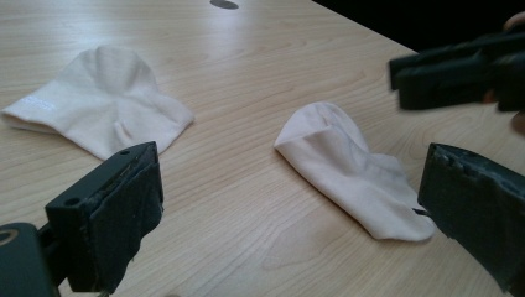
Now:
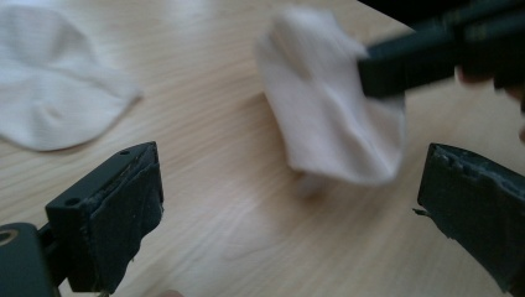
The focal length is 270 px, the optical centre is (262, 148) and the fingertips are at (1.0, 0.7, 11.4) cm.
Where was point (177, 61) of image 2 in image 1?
[223, 91]
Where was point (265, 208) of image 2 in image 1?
[300, 227]
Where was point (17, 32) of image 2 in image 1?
[103, 67]
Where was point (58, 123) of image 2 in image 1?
[130, 141]
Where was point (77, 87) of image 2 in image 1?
[144, 112]
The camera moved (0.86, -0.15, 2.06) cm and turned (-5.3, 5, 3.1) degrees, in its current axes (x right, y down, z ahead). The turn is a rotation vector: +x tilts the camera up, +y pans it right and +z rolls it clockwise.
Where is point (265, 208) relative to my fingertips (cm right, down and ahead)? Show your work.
Same point in image 1: (300, 227)
Lens distortion: small
Corrected for the turn = (300, 227) rotated by (5.3, -5, -3.1) degrees = (279, 198)
Shift in x = 279 − 265 = 14 px
Pixels from centre = 279 − 262 = 17 px
Depth = (focal length × move right − pixels from centre × move ahead) / shift = (270 × 0.86 − 17 × 2.06) / 14 = (232.2 − 35.02) / 14 = 197.18 / 14 = 14.1 cm
Right of the camera = (x − centre x) × depth / focal length = (265 − 262) × 14.1 / 270 = 0.2 cm
Down from the camera = (y − centre y) × depth / focal length = (208 − 148) × 14.1 / 270 = 3.1 cm
Offset = (right, down, depth) − fingertips = (0.2, 3.1, 14.1) − (1.0, 0.7, 11.4) = (-0.8, 2.4, 2.7) cm
Between the fingers? no
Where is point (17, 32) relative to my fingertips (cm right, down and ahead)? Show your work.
Same point in image 1: (103, 67)
Lens distortion: small
Corrected for the turn = (103, 67) rotated by (5.3, -5, -3.1) degrees = (58, 43)
Shift in x = 58 − 17 = 41 px
Pixels from centre = 58 − 262 = -204 px
Depth = (focal length × move right − pixels from centre × move ahead) / shift = (270 × 0.86 − (-204) × 2.06) / 41 = (232.2 − (-420.24)) / 41 = 652.44 / 41 = 15.9 cm
Right of the camera = (x − centre x) × depth / focal length = (17 − 262) × 15.9 / 270 = -14.4 cm
Down from the camera = (y − centre y) × depth / focal length = (32 − 148) × 15.9 / 270 = -6.8 cm
Offset = (right, down, depth) − fingertips = (-14.4, -6.8, 15.9) − (1.0, 0.7, 11.4) = (-15.4, -7.5, 4.5) cm
Between the fingers? no
